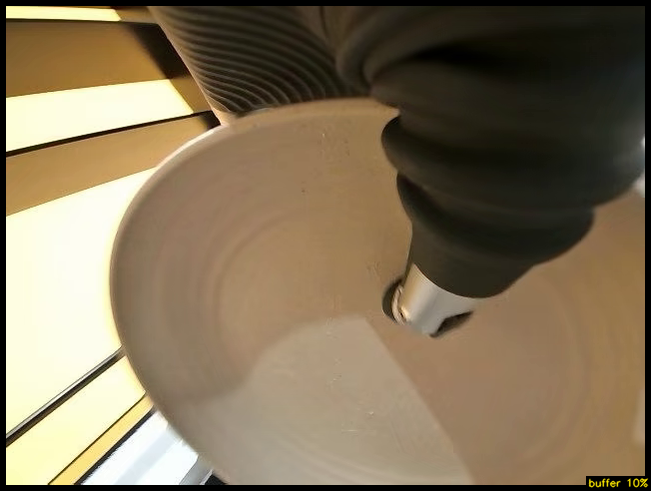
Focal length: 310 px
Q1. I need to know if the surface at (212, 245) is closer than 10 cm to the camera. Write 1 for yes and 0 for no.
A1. 0

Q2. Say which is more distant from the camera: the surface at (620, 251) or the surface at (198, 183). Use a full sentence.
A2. Seen from the camera, of the surface at (620, 251) and the surface at (198, 183) the further one is the surface at (198, 183).

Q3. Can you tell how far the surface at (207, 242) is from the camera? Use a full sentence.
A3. The distance from the camera to the surface at (207, 242) is 15.6 cm.

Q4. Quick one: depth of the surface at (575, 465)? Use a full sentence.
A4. The depth of the surface at (575, 465) is 15.1 cm.

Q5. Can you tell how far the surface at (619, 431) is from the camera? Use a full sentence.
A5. The photo places the surface at (619, 431) at a depth of 13.1 cm.

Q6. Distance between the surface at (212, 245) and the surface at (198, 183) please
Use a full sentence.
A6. A string stretched from the surface at (212, 245) to the surface at (198, 183) would measure 4.0 cm.

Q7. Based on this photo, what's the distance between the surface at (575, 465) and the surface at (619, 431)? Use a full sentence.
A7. Measured point to point, the surface at (575, 465) and the surface at (619, 431) are 3.4 cm apart.

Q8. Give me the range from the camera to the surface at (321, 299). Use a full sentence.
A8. The distance from the camera to the surface at (321, 299) is 17.6 cm.

